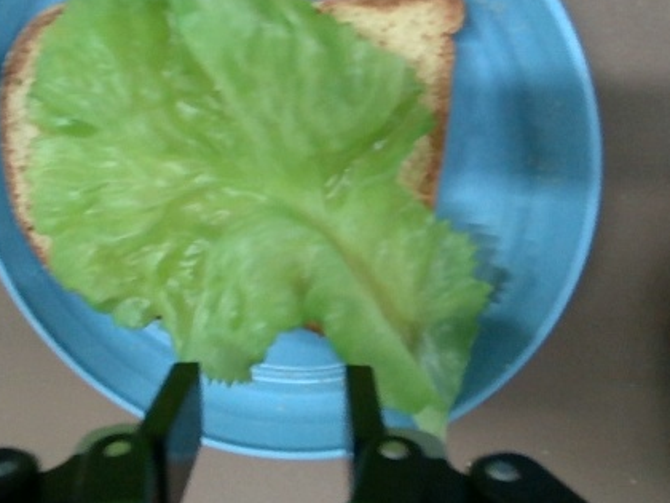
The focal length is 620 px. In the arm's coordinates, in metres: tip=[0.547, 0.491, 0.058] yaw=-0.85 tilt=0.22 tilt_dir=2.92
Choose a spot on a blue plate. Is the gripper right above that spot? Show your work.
Blue plate: at (551, 192)
Going straight down, the gripper lands at: (315, 300)
Offset right in the picture ~ 0.074 m
Offset up in the picture ~ 0.049 m
Picture right, in the arm's axes = (cos(yaw), sin(yaw)) = (cos(-0.85), sin(-0.85)) = (0.660, -0.751)
Picture up, in the arm's axes = (-sin(yaw), cos(yaw)) = (0.751, 0.660)
Move = offset right * picture right + offset up * picture up = 0.074 * (0.660, -0.751) + 0.049 * (0.751, 0.660) = (0.086, -0.023) m
New position = tip + move = (0.547, 0.491) + (0.086, -0.023) = (0.633, 0.468) m
Distance to move = sqrt(0.086**2 + (-0.023)**2) = 0.089 m
Lined up (within 0.02 m)? 0.089 >= 0.02, so no
